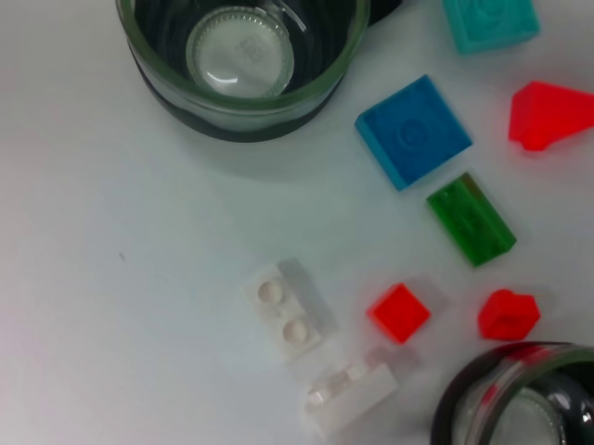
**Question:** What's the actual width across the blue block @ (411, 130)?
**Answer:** 0.034 m

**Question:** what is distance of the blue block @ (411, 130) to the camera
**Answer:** 0.210 m

